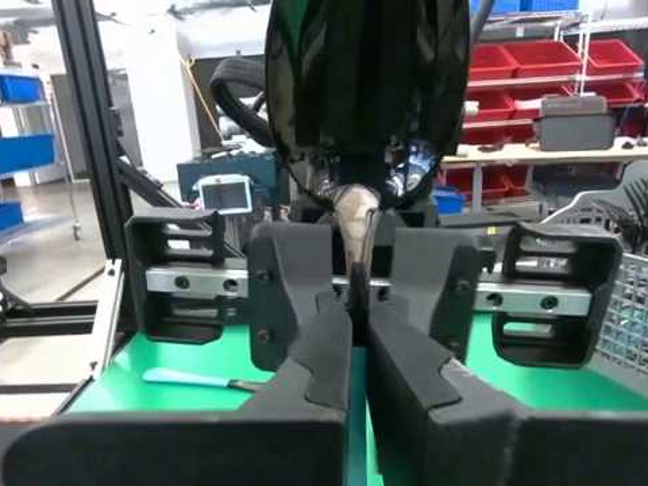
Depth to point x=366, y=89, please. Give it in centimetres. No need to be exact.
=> About 14 centimetres
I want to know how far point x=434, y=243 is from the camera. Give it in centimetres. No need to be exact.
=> About 15 centimetres
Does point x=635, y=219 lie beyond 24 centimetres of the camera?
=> Yep
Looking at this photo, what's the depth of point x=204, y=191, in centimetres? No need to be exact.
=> About 255 centimetres
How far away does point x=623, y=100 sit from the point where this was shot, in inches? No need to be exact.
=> About 142 inches
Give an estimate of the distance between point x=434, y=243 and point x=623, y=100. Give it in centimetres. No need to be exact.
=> About 436 centimetres
